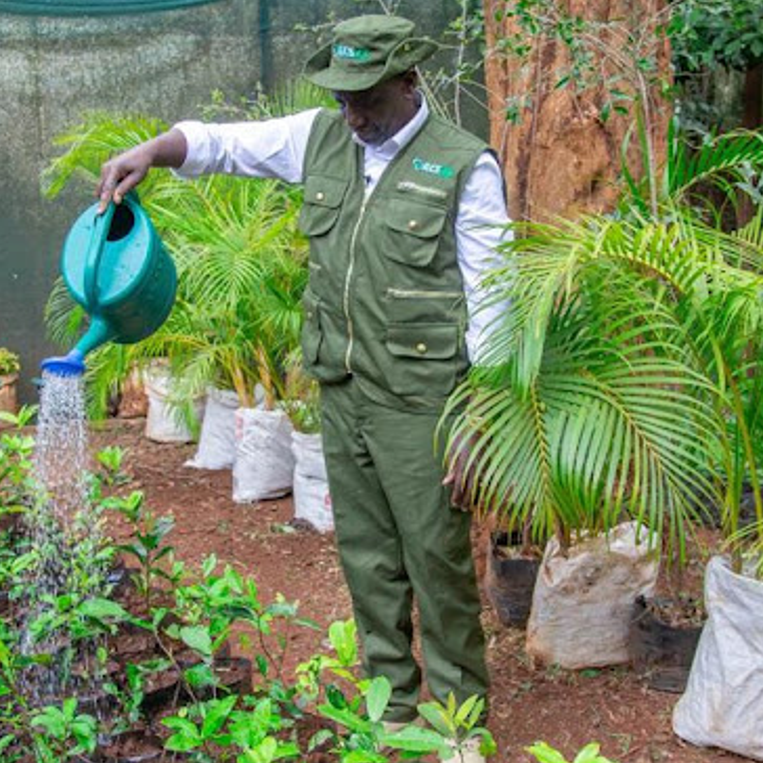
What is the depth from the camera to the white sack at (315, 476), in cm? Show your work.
Edges: (302, 432), (315, 531)
True size across the line of sight ≈ 39.3 cm
Apparent size = √((315 − 302)² + (531 − 432)²) = 100 px
Focal length ≈ 1250 px
Depth = focal length × true size / apparent size = 1250 × 39.3 / 100 = 491.2 cm
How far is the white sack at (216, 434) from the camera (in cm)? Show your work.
Edges: (229, 390), (208, 470)
True size across the line of sight ≈ 38.1 cm
Apparent size = √((229 − 208)² + (470 − 390)²) = 83 px
Depth = focal length × true size / apparent size = 1250 × 38.1 / 83 = 573.8 cm
